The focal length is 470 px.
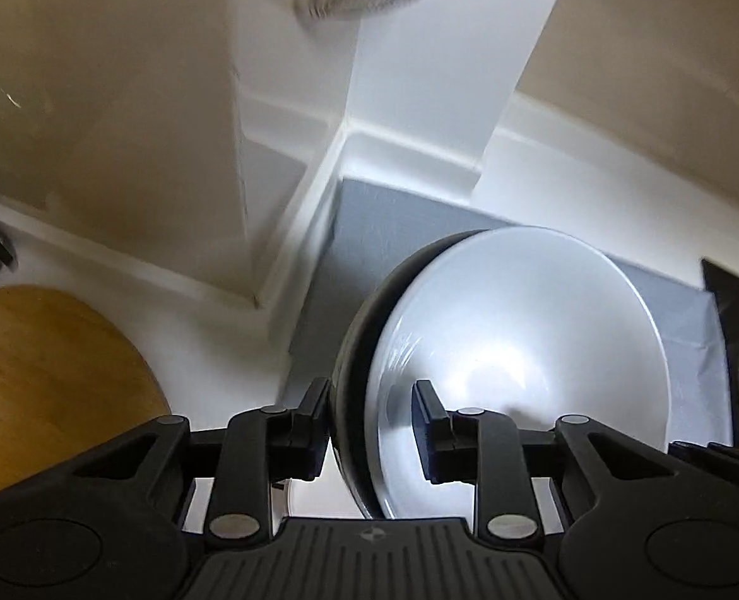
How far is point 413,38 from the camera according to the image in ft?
1.20

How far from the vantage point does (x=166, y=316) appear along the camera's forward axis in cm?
39.8

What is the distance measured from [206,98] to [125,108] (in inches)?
2.15

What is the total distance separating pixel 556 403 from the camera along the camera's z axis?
0.592 feet

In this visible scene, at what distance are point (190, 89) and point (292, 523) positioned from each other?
0.620ft

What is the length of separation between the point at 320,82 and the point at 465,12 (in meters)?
0.14

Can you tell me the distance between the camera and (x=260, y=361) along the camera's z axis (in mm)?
399

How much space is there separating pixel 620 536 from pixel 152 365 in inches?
15.56

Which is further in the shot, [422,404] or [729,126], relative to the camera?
[729,126]

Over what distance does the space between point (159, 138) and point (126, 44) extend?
6.1 cm

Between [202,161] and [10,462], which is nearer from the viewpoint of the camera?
[202,161]

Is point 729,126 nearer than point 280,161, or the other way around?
point 280,161

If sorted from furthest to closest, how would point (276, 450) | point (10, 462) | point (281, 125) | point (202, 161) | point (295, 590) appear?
point (10, 462) > point (281, 125) > point (202, 161) > point (276, 450) > point (295, 590)

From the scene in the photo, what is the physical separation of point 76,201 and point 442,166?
35.5 cm

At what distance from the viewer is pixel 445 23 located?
34.3 cm

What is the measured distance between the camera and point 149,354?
0.38m

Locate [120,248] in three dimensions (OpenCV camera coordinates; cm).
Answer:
(-20.9, -4.2, 35.7)

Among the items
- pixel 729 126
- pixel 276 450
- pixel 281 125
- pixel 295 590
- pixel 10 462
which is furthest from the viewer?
pixel 729 126

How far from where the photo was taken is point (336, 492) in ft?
1.18

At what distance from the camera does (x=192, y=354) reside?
0.39m

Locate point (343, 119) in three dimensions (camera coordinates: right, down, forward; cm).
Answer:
(-2.6, -18.1, 45.4)

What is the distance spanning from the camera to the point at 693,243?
22.27 inches

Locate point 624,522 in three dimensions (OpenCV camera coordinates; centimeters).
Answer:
(3.8, 3.4, 5.8)
